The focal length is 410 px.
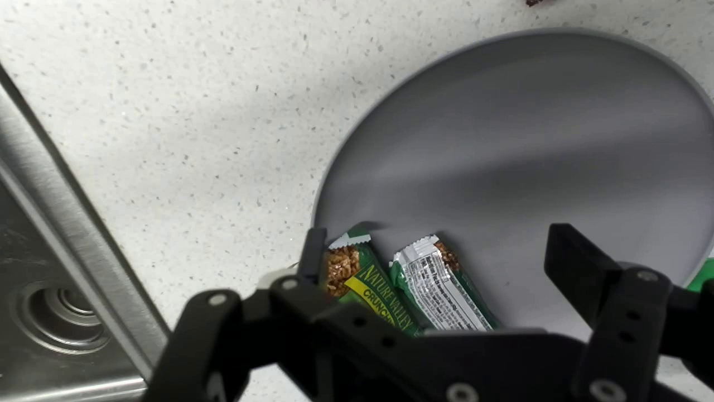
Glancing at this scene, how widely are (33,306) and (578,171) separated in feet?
1.98

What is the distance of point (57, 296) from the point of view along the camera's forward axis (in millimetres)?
508

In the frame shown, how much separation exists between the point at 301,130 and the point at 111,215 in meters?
0.14

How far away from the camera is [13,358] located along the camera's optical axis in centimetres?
51.6

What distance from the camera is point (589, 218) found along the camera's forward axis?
0.27 metres

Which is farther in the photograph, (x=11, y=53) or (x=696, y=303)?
(x=11, y=53)

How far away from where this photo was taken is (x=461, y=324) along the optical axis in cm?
28.4

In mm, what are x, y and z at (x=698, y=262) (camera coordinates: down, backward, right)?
(46, -282, 234)

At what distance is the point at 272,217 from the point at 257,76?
93 millimetres

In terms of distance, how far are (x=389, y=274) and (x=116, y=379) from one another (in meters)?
0.43

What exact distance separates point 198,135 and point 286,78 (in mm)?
65

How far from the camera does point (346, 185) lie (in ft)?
0.84

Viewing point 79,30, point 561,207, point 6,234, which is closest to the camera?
point 79,30

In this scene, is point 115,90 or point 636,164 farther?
point 636,164

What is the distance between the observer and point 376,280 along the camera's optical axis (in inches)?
10.65

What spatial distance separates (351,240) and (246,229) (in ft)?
0.25

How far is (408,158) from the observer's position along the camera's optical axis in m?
0.25

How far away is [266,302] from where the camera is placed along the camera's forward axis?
4.56 inches

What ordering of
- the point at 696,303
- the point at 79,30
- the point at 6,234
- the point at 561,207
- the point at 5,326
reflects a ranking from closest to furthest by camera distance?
the point at 696,303, the point at 79,30, the point at 561,207, the point at 6,234, the point at 5,326

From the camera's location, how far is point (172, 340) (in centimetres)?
9.1

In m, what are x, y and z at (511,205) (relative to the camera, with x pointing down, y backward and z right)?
(0.006, -0.268, 0.099)

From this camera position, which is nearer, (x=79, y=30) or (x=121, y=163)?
(x=79, y=30)

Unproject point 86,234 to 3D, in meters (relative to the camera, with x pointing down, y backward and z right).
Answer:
(0.026, -0.277, -0.186)
